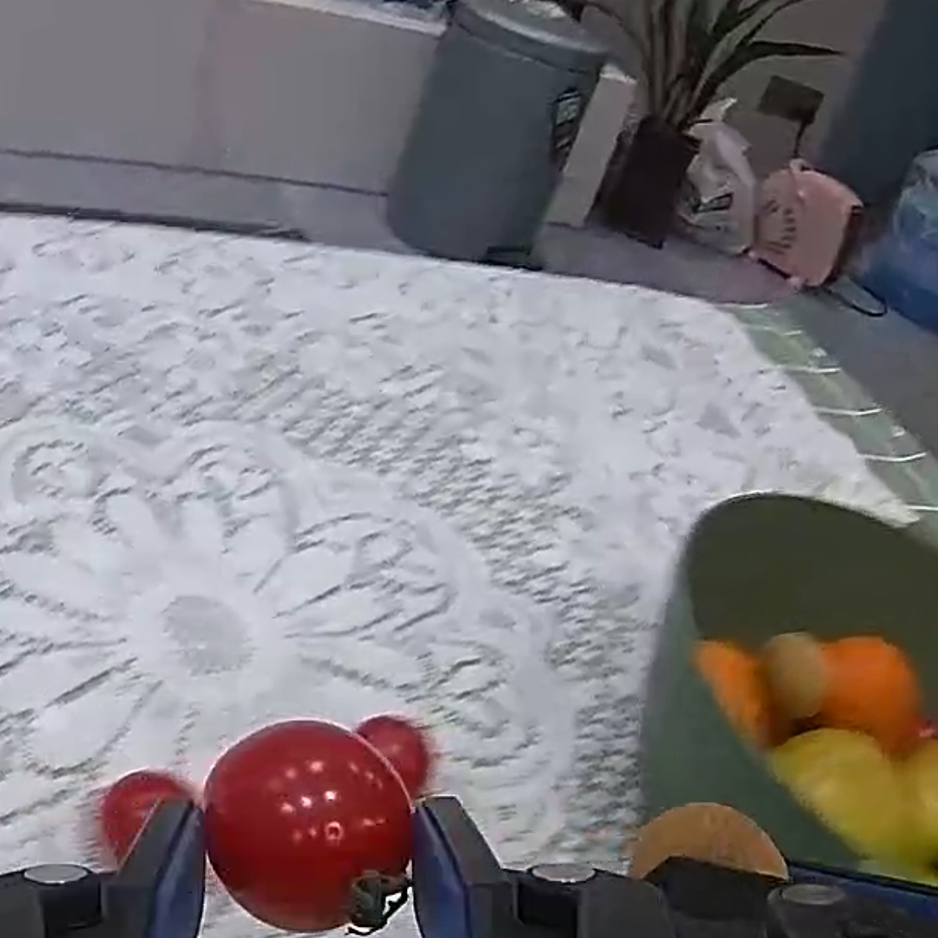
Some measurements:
Input: For the red cherry tomato at <301, 807>, is its width over 1.7 inches?
Output: no
Input: checking depth order, the red cherry tomato at <301, 807> or the green bowl nearer the camera?
Output: red cherry tomato
Input: How far are the green bowl at <764, 563> and the red cherry tomato at <301, 807> from each other? Give it in inches. Just the number.
Output: 12.0
